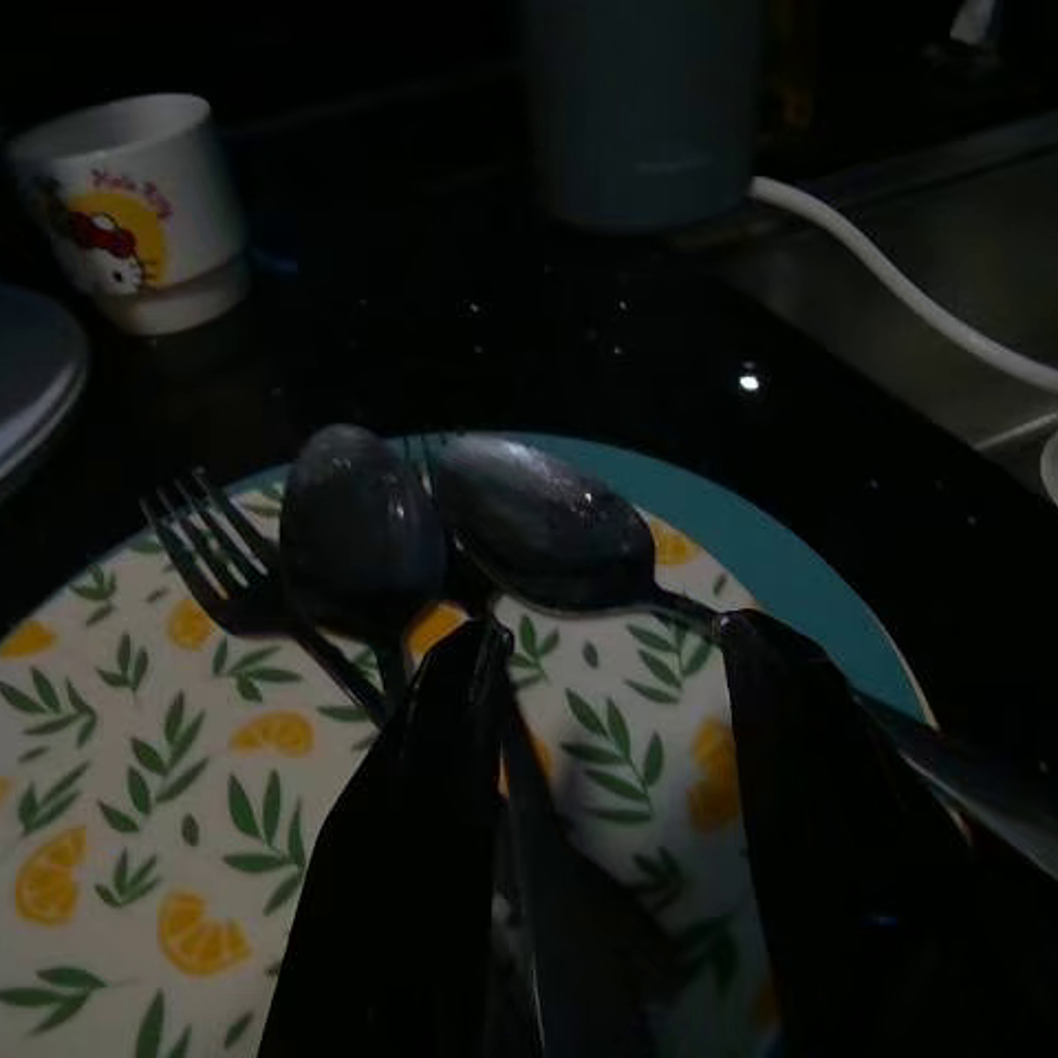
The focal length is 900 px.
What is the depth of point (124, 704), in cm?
20.7
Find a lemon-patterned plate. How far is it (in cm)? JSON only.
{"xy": [76, 871], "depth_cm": 17.8}
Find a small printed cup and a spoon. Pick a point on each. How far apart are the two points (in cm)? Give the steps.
Small printed cup: pixel (126, 186), depth ≈ 33.8 cm
Spoon: pixel (360, 527), depth ≈ 18.7 cm
Offset across the image ≈ 17.4 cm
Depth offset = 33.8 − 18.7 = 15.1 cm
Total distance = √(offset across the image² + depth offset²) = √(17.4² + 15.1²) = 23.0 cm
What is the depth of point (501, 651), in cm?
10.4
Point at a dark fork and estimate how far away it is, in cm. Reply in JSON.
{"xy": [243, 596], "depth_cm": 21.4}
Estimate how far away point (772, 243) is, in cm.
47.2
